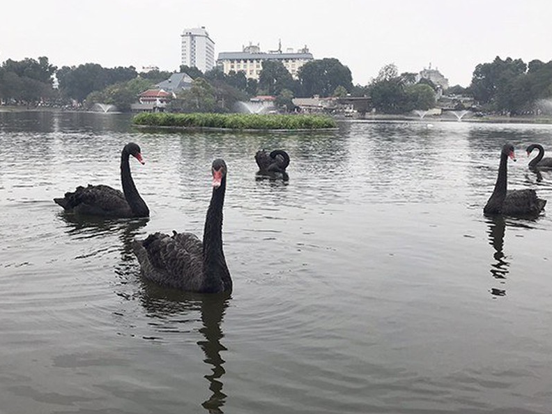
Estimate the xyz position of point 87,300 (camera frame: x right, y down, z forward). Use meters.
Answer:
(-1.95, 0.96, 6.21)

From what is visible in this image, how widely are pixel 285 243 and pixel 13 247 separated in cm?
379

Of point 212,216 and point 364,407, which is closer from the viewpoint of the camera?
point 364,407

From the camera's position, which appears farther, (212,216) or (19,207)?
(19,207)

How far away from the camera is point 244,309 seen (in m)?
6.02

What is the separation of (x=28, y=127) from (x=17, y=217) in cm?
3597

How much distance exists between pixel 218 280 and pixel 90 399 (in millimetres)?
2271

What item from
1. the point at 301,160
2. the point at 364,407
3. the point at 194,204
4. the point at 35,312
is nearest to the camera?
the point at 364,407

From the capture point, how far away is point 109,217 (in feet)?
33.9

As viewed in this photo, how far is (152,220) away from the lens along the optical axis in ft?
34.0

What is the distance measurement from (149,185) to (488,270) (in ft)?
31.0

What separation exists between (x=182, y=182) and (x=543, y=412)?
40.2 ft

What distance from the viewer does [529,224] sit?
10.6 metres

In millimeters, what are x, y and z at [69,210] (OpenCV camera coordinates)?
(-3697, 56, 10720)

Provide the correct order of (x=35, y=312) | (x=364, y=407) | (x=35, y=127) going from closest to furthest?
(x=364, y=407) < (x=35, y=312) < (x=35, y=127)

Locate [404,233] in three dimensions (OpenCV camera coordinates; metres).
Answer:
(2.09, 0.44, 9.65)

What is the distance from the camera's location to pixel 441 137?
41.2m

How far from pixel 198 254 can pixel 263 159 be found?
10.9 meters

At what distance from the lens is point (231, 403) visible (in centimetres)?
423

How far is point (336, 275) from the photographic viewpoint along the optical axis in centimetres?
726

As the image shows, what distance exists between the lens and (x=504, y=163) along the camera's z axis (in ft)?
36.6

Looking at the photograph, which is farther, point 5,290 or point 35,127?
point 35,127

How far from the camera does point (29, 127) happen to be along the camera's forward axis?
142 ft
